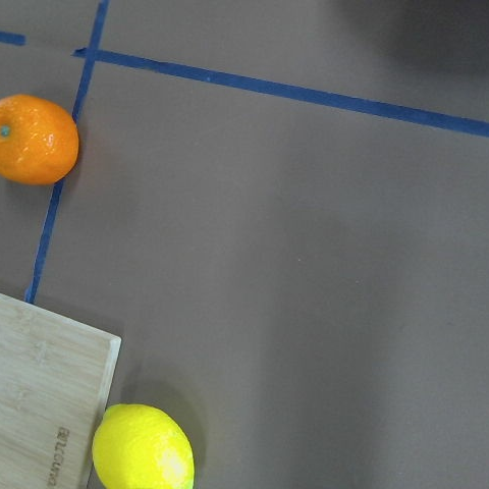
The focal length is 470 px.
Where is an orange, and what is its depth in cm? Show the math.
Position in the image: (31, 139)
Endpoints: (22, 183), (39, 98)
Apparent size = sqrt((39 - 22)^2 + (183 - 98)^2) = 87 px
Real size: about 7.0 cm
Distance from the camera = focal length * real size / apparent size = 470 * 7.0 / 87 = 37.8 cm
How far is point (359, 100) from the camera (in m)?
0.355
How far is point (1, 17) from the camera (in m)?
0.438
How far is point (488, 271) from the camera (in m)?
0.332
